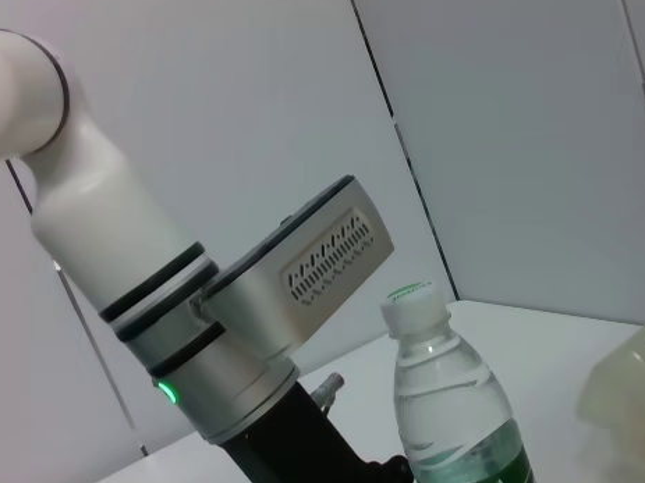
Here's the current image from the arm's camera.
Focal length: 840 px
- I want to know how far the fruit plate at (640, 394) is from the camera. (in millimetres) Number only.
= 553
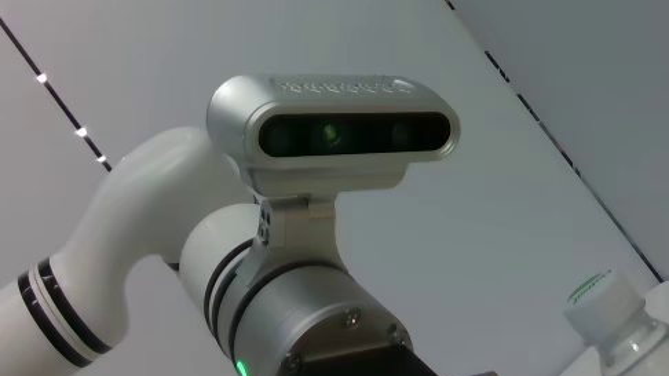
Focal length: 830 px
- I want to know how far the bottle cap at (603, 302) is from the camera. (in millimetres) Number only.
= 361
